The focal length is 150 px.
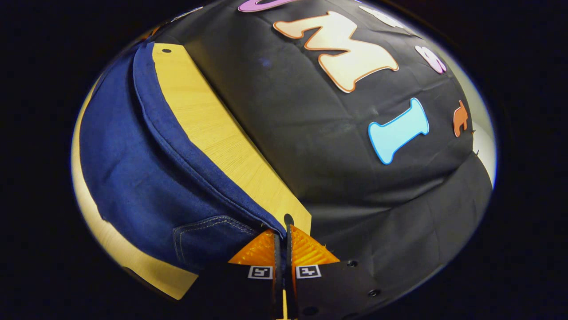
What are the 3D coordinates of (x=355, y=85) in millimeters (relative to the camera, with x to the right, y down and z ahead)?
(193, -243, 297)

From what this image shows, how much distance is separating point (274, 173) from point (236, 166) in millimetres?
185

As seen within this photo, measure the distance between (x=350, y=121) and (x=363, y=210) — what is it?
1.614 ft

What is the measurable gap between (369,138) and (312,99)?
0.721ft

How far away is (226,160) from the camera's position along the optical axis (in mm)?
332

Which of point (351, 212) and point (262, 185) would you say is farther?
point (351, 212)

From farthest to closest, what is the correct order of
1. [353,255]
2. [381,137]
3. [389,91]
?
[353,255]
[381,137]
[389,91]

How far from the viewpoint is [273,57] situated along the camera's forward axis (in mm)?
291

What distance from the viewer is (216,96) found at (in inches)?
14.96

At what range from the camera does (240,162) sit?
37.7cm

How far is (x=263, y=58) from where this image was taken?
0.294 metres

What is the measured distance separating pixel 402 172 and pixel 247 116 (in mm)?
616

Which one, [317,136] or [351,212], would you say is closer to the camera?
[317,136]

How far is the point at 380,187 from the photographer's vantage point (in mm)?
482

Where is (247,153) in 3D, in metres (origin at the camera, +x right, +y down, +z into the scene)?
(-0.114, -0.034, 0.422)

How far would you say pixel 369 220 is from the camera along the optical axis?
60.1 centimetres

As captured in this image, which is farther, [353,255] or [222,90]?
[353,255]

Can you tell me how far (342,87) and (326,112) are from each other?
3.82 inches

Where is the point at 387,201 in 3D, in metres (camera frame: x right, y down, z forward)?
(0.487, 0.203, 0.523)

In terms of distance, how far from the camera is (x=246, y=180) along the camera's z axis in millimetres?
365

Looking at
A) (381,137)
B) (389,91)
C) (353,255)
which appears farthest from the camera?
(353,255)

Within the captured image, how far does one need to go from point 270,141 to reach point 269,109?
0.387 feet

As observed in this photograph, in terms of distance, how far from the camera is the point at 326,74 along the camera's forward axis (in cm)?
29.9
